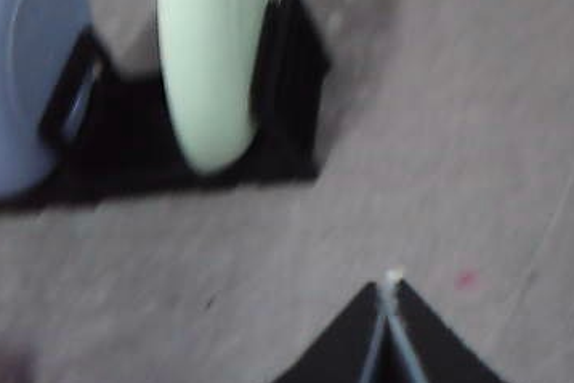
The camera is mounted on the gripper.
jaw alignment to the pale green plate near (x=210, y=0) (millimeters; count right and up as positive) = -89, 15
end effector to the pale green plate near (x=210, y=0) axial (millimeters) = 255
